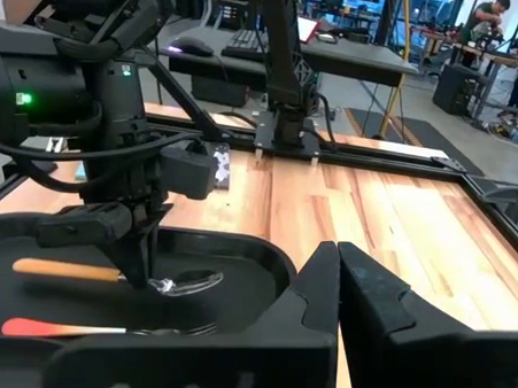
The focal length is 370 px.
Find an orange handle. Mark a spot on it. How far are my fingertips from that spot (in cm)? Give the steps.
Where the fingertips would meet: pixel (339, 255), depth ~ 10.9 cm
Orange handle: pixel (29, 265), depth ~ 34.6 cm
Ahead = object depth - fingertip depth = 34.6 - 10.9 = 23.7 cm
Right of the fingertips ~ -26.9 cm
Down from the fingertips ~ 5.1 cm
Total distance = sqrt(ahead**2 + right**2 + down**2) = sqrt(23.7**2 + (-26.9)**2 + 5.1**2) = 36.2 cm
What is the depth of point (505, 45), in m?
4.276
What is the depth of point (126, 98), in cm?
30.2
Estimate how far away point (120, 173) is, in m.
0.304
